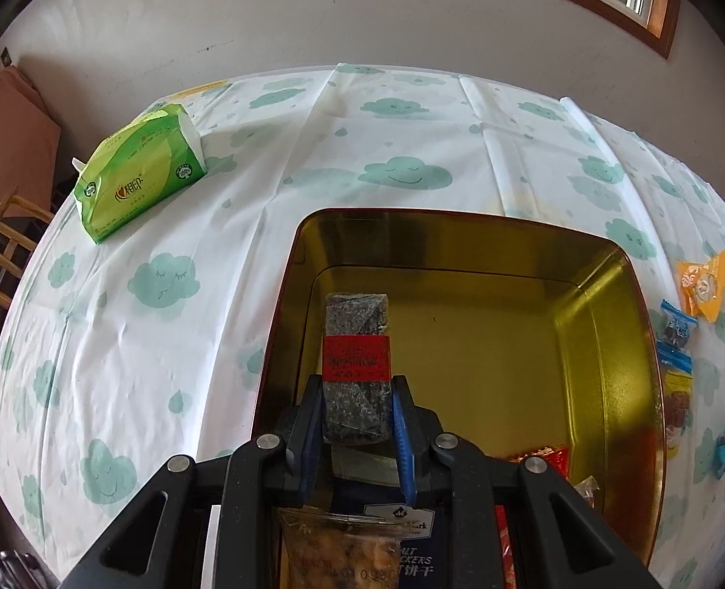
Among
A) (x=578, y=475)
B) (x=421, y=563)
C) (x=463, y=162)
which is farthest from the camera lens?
(x=463, y=162)

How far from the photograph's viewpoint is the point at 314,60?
81.9 cm

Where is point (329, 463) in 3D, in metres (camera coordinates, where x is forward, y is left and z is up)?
(0.114, 0.014, -0.072)

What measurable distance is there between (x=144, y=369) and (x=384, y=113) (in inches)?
11.89

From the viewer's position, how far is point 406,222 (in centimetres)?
13.4

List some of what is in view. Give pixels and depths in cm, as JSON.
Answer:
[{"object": "tin", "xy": [604, 329], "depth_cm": 13.4}, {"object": "green tissue pack", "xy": [139, 173], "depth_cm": 18.8}, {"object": "dark speckled bar", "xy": [357, 338], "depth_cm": 11.4}, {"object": "bench", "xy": [141, 343], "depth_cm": 15.7}, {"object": "dark blue cracker pack", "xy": [419, 558], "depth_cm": 8.7}]

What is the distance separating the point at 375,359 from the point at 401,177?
15.3 centimetres

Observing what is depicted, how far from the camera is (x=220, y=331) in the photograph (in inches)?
6.23

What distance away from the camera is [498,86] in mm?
316

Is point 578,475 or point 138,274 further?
point 138,274

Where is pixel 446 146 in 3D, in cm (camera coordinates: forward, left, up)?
(23.2, -7.3, 12.9)

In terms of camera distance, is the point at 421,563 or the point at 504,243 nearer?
the point at 421,563

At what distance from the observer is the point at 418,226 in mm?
136

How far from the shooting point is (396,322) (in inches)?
6.13

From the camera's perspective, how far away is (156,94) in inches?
35.29

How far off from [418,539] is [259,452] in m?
0.08

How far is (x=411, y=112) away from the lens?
0.26m

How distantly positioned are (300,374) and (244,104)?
0.34 m
